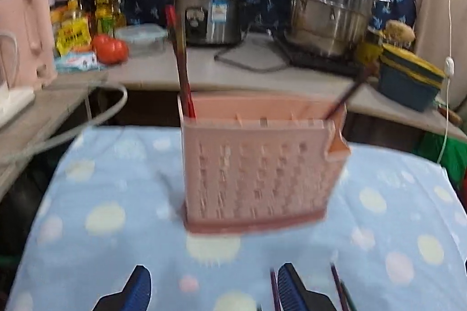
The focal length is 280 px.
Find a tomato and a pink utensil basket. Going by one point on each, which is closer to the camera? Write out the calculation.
Tomato: at (110, 53), depth ≈ 63.8 cm
Pink utensil basket: at (263, 159), depth ≈ 25.9 cm
Compare the depths: 25.9 < 63.8
Answer: pink utensil basket
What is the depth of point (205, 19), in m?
0.72
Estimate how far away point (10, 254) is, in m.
0.47
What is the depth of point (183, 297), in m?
0.27
